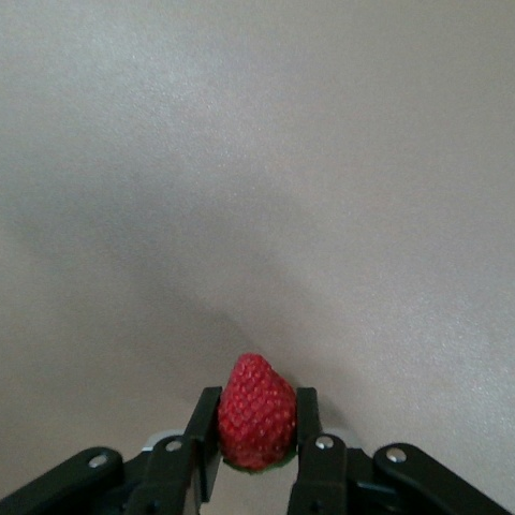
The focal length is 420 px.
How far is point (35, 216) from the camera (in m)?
0.184
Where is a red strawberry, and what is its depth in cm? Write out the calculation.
Location: (256, 410)
Endpoints: (256, 354), (256, 470)
Apparent size = 470 - 354 = 116 px
Physical size ≈ 3.8 cm
Distance = focal length × physical size / apparent size = 420 × 3.8 / 116 = 13.8 cm
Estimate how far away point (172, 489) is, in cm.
9.1
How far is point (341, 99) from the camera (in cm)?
17.7
